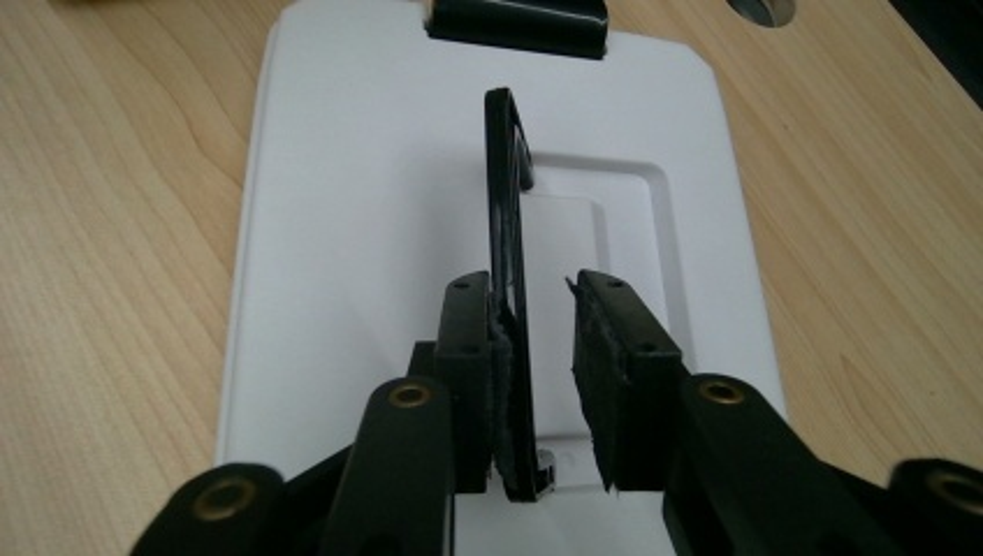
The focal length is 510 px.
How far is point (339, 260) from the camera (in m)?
0.151
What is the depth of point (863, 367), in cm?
21.4
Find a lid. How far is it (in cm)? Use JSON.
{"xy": [348, 232], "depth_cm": 15.4}
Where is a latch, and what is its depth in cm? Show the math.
Location: (518, 26)
Opposite edges: (427, 30), (606, 30)
Size in pixels = 606 - 427 = 179 px
Actual size: about 6.6 cm
Depth = focal length * actual size / size in pixels = 510 * 6.6 / 179 = 18.8 cm
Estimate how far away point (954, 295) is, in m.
0.237
